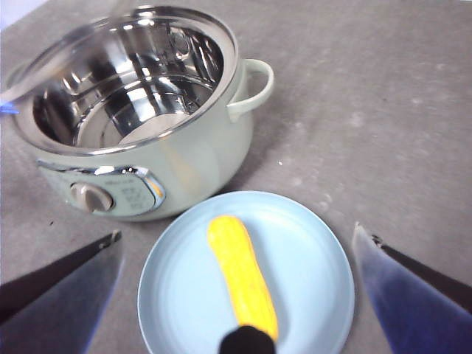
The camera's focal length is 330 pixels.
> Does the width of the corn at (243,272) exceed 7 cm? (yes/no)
No.
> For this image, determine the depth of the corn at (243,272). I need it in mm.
302
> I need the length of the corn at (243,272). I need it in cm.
11.2
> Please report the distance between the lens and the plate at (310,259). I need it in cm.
33.5
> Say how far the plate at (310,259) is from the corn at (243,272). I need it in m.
0.076
